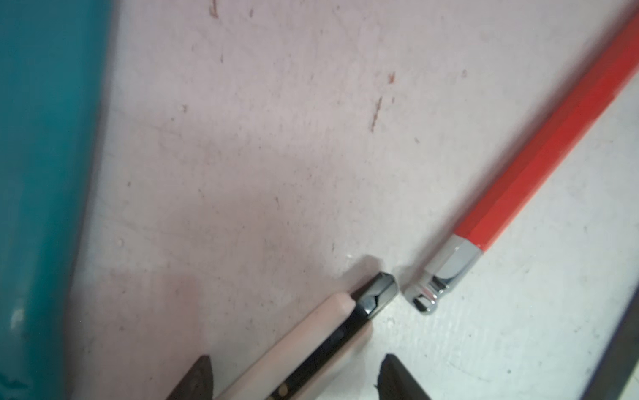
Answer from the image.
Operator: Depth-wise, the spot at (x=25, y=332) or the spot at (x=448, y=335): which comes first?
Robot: the spot at (x=25, y=332)
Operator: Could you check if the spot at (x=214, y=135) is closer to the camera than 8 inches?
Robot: yes
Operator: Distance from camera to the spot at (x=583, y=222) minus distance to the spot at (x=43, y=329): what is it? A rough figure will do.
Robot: 2 inches
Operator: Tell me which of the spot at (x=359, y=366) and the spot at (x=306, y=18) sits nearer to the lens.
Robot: the spot at (x=306, y=18)
